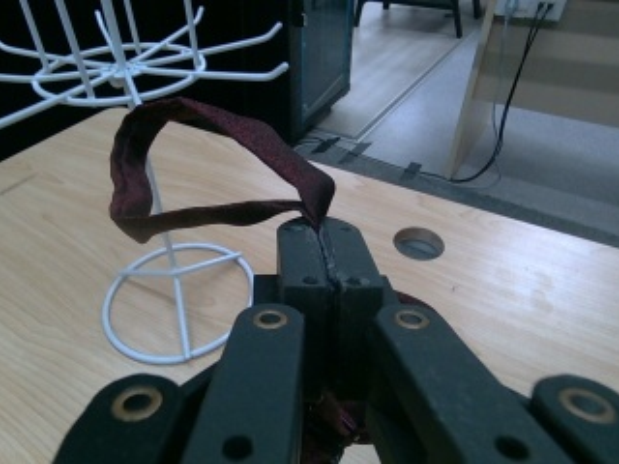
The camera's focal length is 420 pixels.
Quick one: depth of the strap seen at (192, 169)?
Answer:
Around 0.531 m.
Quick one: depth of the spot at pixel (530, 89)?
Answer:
Around 1.328 m.
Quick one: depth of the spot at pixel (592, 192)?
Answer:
Around 1.599 m.
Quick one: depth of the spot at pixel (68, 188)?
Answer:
Around 0.502 m.
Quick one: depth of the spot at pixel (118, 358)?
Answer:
Around 0.325 m.
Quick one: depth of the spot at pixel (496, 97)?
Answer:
Around 1.397 m.
